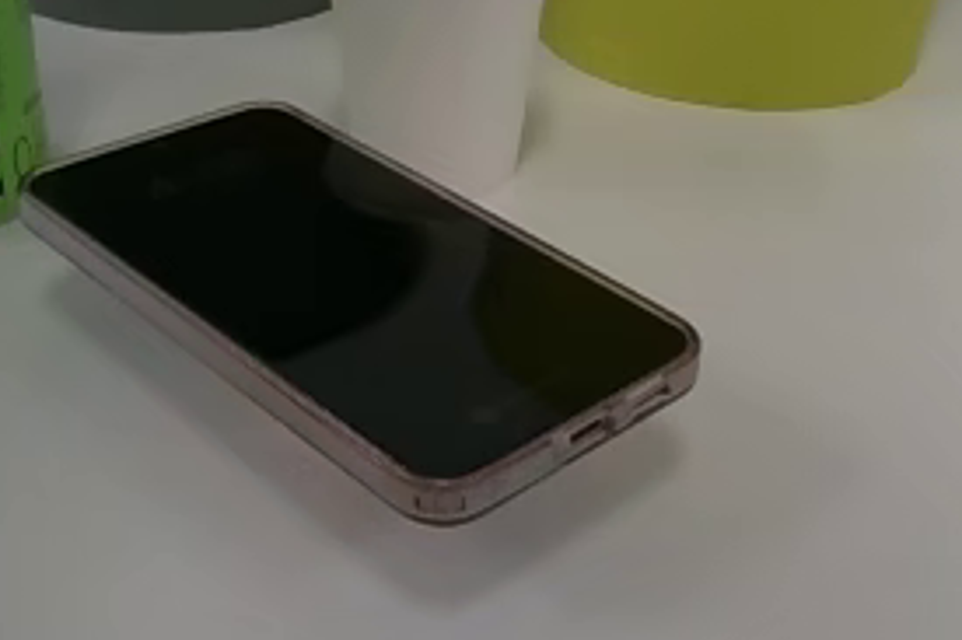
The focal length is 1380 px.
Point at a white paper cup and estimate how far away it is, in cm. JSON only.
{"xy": [439, 12], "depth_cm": 38.2}
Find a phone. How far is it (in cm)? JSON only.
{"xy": [439, 354], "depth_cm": 28.2}
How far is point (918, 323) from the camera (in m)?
0.39
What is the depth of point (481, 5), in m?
0.39
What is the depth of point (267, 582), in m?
0.28
